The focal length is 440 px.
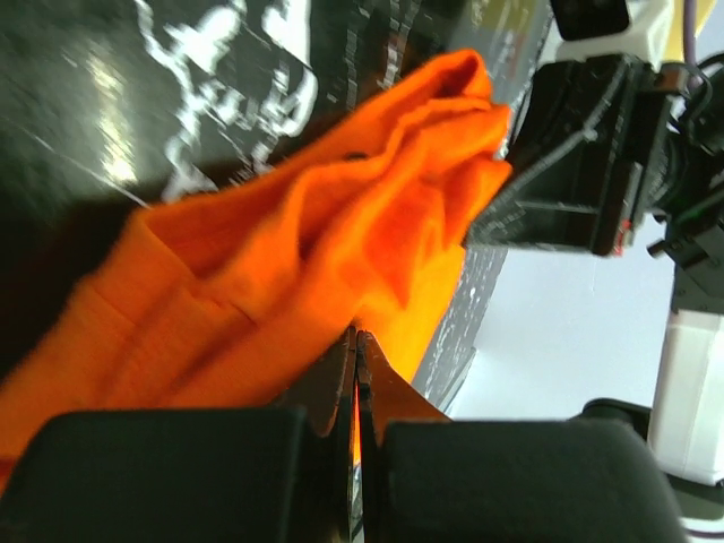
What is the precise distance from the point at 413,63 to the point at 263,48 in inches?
3.62

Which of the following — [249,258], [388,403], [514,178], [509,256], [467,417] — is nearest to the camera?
[388,403]

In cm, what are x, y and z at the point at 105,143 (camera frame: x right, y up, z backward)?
(-5.2, 2.7, -8.8)

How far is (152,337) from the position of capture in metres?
0.10

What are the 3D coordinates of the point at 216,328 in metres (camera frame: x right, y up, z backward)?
(-0.035, -0.013, -0.106)

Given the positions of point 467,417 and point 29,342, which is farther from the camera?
point 467,417

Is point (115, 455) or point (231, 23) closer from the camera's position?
point (115, 455)

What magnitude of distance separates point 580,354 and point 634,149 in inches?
26.16

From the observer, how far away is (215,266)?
0.11m

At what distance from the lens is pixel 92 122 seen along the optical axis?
0.276 ft

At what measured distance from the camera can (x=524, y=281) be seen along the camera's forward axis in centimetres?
79.8

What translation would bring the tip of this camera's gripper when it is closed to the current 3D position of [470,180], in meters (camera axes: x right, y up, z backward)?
(0.048, 0.061, -0.043)

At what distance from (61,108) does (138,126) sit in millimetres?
15

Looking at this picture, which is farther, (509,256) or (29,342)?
(509,256)

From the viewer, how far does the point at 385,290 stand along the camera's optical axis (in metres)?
0.14

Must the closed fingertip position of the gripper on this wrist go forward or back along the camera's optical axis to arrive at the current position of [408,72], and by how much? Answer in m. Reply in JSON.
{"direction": "forward", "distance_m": 0.035}

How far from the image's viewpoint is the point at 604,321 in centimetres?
75.2

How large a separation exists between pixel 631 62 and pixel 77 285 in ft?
0.81

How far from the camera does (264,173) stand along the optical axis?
5.22 inches

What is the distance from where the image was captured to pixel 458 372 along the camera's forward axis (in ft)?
2.64

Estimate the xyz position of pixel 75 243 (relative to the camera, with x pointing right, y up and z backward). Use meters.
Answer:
(-0.060, 0.007, -0.091)

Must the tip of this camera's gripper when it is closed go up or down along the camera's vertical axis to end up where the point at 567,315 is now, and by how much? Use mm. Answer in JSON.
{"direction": "down", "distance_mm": 51}

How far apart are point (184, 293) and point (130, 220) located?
0.02 meters

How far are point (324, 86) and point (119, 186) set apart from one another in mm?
74

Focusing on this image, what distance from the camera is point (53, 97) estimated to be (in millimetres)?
77

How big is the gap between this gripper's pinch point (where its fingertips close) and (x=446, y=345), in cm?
42.5

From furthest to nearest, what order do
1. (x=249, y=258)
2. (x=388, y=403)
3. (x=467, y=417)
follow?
(x=467, y=417)
(x=249, y=258)
(x=388, y=403)
